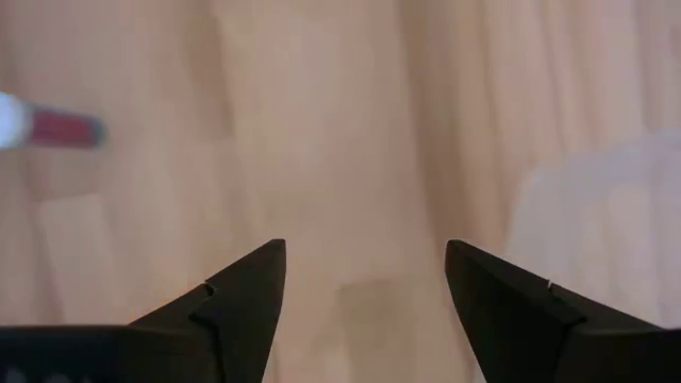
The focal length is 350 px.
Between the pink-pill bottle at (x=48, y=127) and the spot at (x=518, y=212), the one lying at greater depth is the spot at (x=518, y=212).
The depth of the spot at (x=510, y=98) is 8.4 in.
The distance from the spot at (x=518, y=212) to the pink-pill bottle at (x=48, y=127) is 10.5 in.
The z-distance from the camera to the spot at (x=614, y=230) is 8.6 in.
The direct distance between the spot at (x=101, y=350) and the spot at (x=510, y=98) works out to 9.2 in.
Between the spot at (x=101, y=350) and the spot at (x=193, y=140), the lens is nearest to the spot at (x=101, y=350).
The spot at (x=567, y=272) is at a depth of 8.7 in.
